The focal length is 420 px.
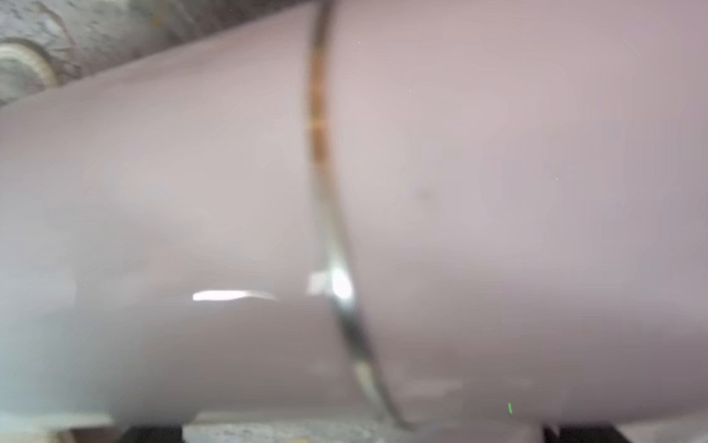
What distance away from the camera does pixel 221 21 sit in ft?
0.353

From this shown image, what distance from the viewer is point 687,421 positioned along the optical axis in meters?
0.122

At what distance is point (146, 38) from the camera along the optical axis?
0.113 metres

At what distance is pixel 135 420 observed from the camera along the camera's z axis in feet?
0.262

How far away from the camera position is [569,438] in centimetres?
8.5

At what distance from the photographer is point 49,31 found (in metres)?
0.117
